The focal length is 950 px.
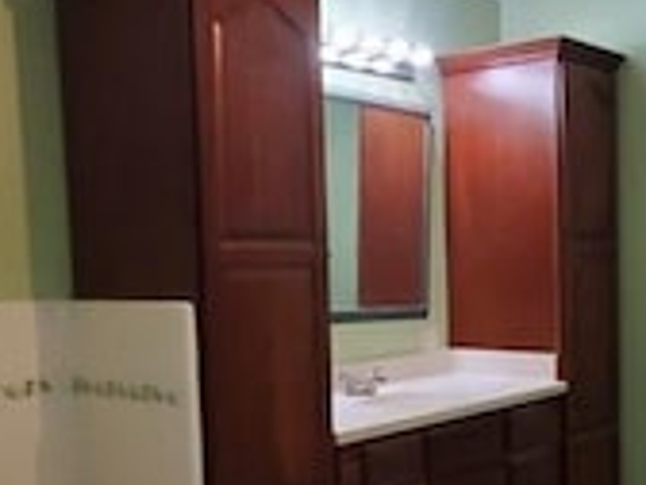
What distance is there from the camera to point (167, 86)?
225 centimetres

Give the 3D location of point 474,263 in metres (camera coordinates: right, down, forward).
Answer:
(0.59, 0.09, 3.57)

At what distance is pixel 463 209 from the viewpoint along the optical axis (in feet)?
11.8

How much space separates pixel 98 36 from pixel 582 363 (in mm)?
1994

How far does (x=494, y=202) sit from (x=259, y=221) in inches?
56.9

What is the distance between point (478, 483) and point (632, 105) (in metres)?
1.63

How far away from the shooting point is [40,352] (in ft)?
8.16

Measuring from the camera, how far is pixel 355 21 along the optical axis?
11.0 feet

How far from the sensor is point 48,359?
2.50m

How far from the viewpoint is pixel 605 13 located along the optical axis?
3.68 metres

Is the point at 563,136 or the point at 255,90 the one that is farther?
the point at 563,136

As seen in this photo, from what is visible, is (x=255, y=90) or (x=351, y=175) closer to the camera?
(x=255, y=90)

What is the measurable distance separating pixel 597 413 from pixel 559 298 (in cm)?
49

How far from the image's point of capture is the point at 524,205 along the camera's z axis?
3.44 meters

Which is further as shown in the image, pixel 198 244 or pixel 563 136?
pixel 563 136

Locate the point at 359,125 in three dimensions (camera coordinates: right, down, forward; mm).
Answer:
(145, -395, 3372)

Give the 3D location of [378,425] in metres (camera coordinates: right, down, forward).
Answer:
(0.16, 0.51, 2.57)

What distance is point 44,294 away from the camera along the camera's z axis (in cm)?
250

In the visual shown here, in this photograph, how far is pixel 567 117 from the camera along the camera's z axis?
11.1 feet

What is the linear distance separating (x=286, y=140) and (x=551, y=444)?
5.04 feet

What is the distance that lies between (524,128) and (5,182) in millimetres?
1838
